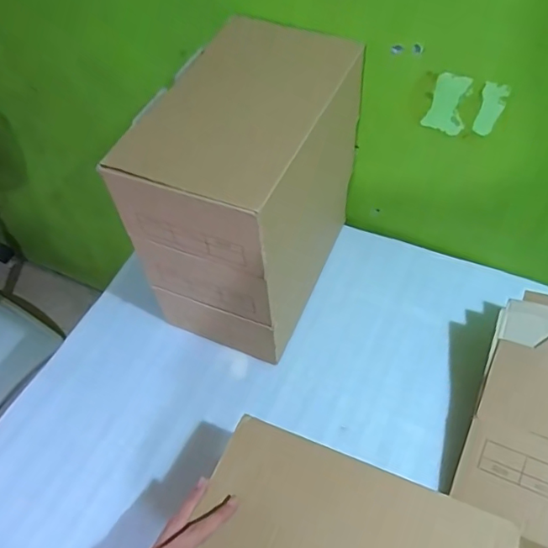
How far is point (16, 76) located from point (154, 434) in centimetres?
82.4

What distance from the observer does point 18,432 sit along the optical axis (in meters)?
0.743

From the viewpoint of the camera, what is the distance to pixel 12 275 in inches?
78.34

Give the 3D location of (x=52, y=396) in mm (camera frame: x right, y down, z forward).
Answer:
(-327, 180, 771)

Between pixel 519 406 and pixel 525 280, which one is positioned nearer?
pixel 519 406

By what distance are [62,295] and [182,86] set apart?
1.495m

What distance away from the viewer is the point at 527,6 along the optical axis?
0.552m

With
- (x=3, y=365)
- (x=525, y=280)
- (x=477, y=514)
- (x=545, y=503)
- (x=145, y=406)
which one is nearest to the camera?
(x=477, y=514)

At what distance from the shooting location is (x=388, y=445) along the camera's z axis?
713mm

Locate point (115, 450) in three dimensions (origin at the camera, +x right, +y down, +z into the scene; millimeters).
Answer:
(-218, 243, 719)

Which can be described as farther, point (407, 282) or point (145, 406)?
point (407, 282)

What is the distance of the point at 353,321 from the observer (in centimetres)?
82.5

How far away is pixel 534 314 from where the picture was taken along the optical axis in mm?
701

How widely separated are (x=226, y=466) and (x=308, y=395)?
0.213 metres

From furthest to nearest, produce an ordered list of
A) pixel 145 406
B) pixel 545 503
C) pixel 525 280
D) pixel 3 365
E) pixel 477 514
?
pixel 3 365, pixel 525 280, pixel 145 406, pixel 545 503, pixel 477 514

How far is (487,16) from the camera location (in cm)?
57.7

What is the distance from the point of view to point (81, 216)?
5.046 feet

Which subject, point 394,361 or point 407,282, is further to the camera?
point 407,282

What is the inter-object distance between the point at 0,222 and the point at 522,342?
174.1 cm

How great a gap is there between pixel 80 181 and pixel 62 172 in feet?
0.167

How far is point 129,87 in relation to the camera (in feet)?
3.139

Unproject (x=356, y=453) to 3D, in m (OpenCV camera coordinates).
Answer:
(0.112, 0.243, 0.706)

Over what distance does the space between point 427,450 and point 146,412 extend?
1.295 feet
